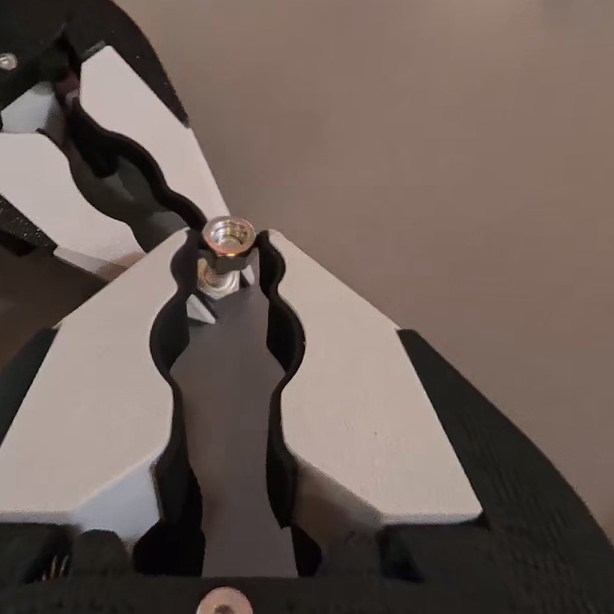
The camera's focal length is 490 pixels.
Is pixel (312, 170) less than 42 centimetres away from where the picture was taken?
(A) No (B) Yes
B

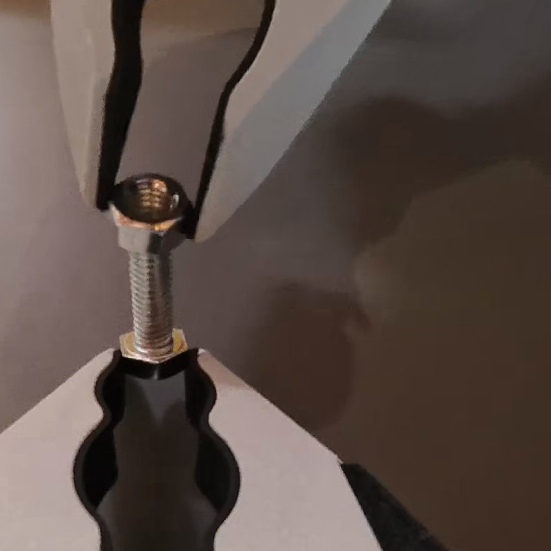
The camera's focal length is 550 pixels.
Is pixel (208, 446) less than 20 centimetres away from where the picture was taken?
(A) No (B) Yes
B

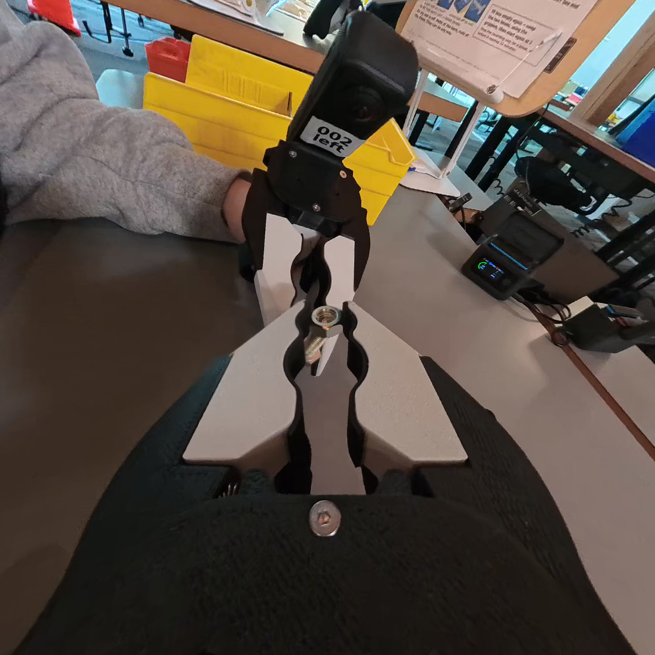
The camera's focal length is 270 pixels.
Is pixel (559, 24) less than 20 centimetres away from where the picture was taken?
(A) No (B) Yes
A

